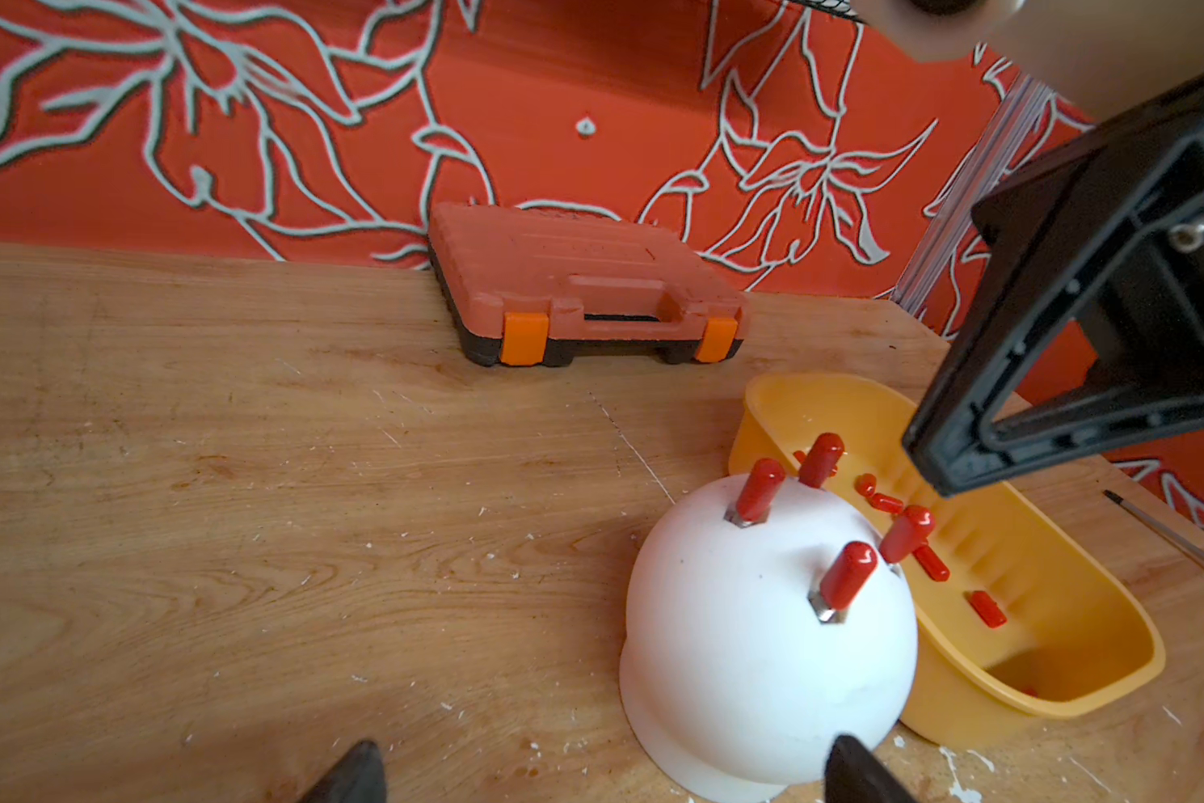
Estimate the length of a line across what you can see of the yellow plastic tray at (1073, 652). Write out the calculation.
Actual size: about 24.9 cm
Edges: (822, 374), (1060, 719)
Size in pixels = sqrt((1060 - 822)^2 + (719 - 374)^2) = 419 px
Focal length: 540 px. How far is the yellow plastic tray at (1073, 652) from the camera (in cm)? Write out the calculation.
Depth = focal length * actual size / size in pixels = 540 * 24.9 / 419 = 32.1 cm
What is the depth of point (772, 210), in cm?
67.6
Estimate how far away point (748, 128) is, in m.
0.598
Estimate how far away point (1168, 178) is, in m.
0.117
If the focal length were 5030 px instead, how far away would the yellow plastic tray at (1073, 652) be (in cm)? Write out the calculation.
Depth = focal length * actual size / size in pixels = 5030 * 24.9 / 419 = 298.9 cm
